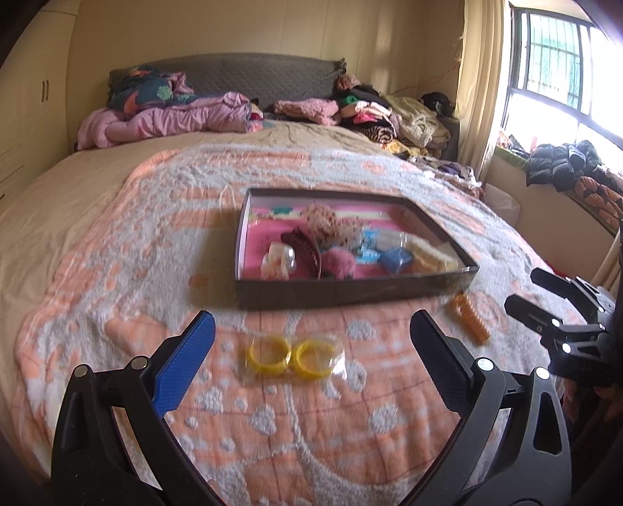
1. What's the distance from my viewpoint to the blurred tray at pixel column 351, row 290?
23 centimetres
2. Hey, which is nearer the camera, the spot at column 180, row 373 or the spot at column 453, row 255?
the spot at column 180, row 373
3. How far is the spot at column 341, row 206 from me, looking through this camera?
42 centimetres
